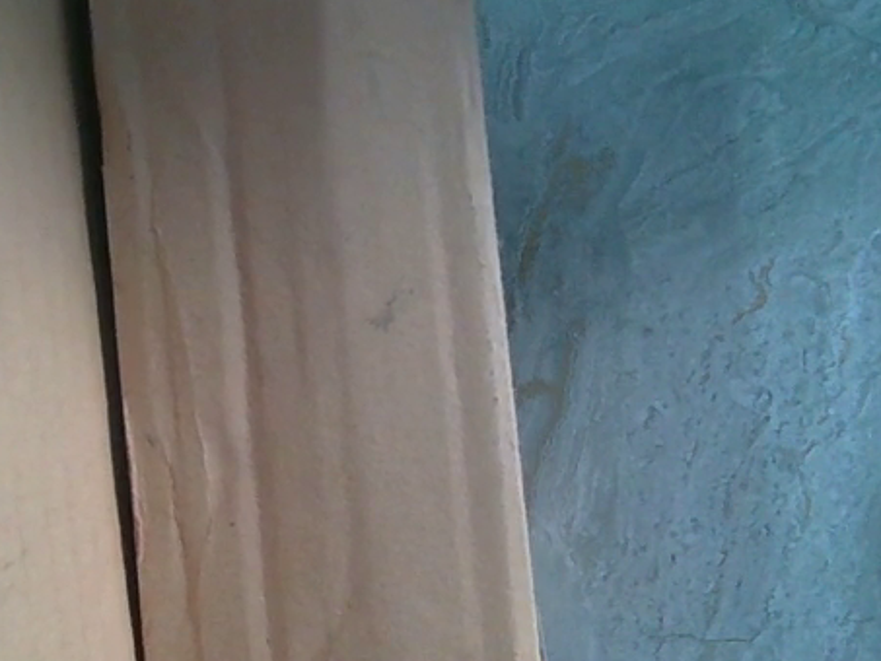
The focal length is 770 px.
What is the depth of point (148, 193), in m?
0.072
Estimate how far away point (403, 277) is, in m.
0.072
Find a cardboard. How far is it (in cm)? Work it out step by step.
Location: (335, 576)
Edge pixels: (130, 445), (512, 412)
Apparent size = sqrt((512 - 130)^2 + (445 - 412)^2) = 383 px
Actual size: about 3.6 cm
Distance = focal length * actual size / apparent size = 770 * 3.6 / 383 = 7.2 cm
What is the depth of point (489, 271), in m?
0.072
